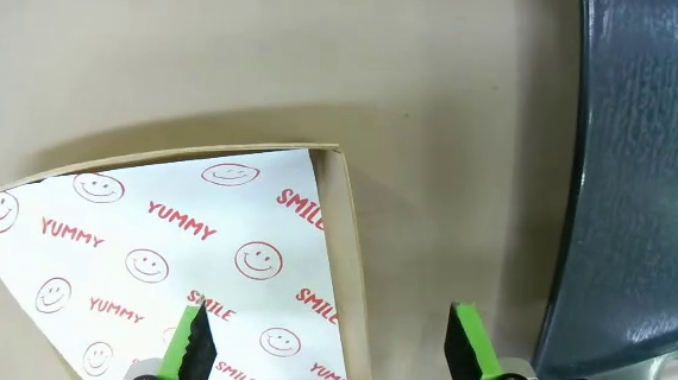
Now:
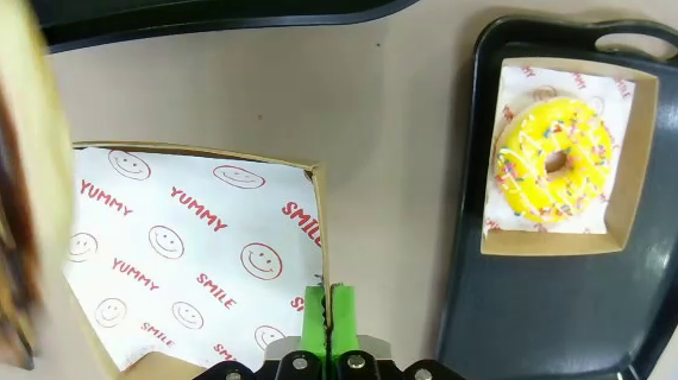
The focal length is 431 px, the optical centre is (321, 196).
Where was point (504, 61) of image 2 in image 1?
out of view
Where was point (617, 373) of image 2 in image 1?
out of view
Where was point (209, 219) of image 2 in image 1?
moved
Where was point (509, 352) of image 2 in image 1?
[676, 276]
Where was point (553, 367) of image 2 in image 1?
out of view
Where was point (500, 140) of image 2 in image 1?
out of view
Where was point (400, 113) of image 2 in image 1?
out of view
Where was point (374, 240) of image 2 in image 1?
out of view
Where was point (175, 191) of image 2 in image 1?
moved
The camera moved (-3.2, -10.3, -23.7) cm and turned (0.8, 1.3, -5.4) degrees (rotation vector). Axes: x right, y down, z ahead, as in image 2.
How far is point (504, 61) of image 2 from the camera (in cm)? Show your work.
Same point in image 1: out of view, so can't triangulate
Depth by eye ≈ 26.6 cm
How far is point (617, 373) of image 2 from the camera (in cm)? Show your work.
Same point in image 1: out of view, so can't triangulate
Depth by eye ≈ 40.5 cm
